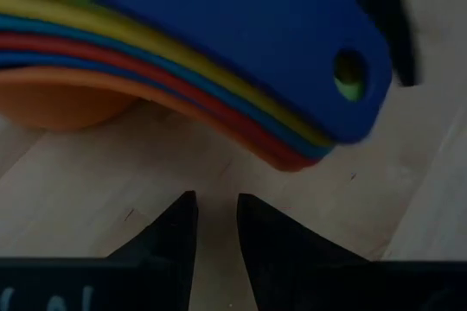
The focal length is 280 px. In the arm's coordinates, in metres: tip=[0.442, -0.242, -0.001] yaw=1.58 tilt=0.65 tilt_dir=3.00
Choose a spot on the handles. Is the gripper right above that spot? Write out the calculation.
Handles: at (295, 103)
Where the gripper would land: (220, 206)
Offset right in the picture ≈ 0.004 m
Offset up in the picture ≈ 0.013 m
Picture right, in the arm's axes = (cos(yaw), sin(yaw)) = (cos(1.58), sin(1.58)) = (-0.009, 1.000)
Picture up, in the arm's axes = (-sin(yaw), cos(yaw)) = (-1.000, -0.009)
Move = offset right · picture right + offset up · picture up = 0.004 · (-0.009, 1.000) + 0.013 · (-1.000, -0.009) = (-0.013, 0.004) m
New position = tip + move = (0.442, -0.242) + (-0.013, 0.004) = (0.429, -0.238) m
Length of the move = √((-0.013)² + 0.004²) = 0.014 m
Lined up (within 0.02 m)? 0.014 < 0.02, so yes
